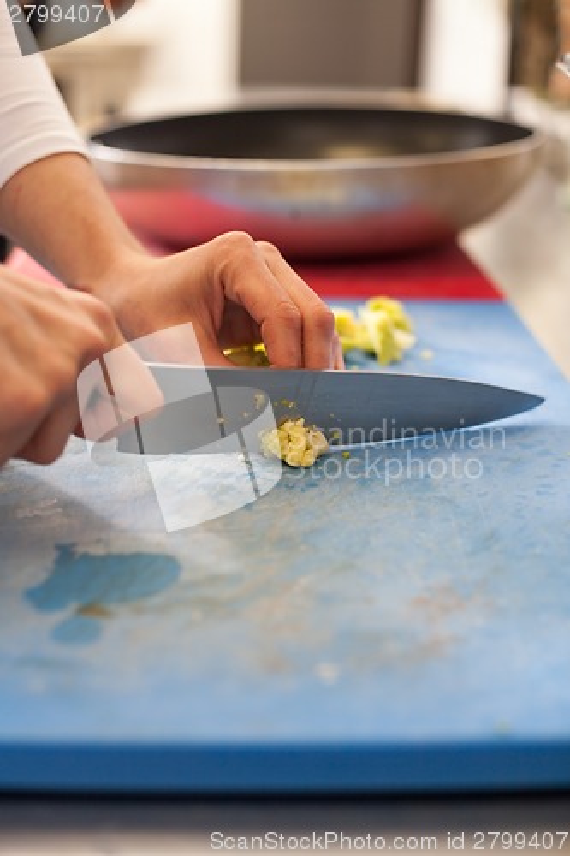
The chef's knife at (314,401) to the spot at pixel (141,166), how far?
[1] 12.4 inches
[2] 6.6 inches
[1] 12.4 inches

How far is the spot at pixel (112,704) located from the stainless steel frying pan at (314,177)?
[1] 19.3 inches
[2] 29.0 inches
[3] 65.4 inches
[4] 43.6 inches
[1] 19.3 inches

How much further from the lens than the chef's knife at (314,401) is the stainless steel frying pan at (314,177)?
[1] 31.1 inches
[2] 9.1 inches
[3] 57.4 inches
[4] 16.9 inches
[2] 9.1 inches

